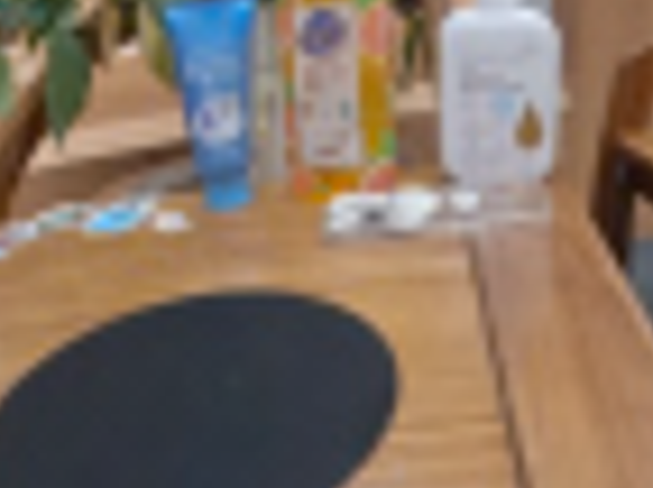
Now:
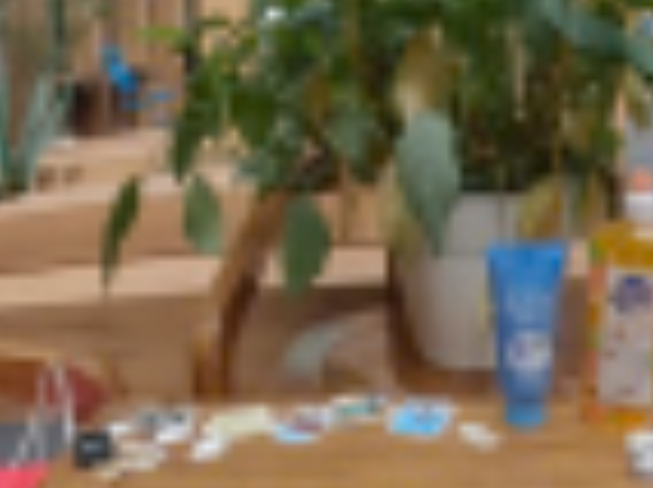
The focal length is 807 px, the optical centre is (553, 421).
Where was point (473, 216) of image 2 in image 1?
hidden
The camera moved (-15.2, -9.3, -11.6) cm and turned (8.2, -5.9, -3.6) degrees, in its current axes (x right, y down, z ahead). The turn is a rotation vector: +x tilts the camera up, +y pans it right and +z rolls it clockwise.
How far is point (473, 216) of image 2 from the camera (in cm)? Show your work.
Match in image 1: hidden, so can't triangulate
Depth by eye ≈ 102.3 cm
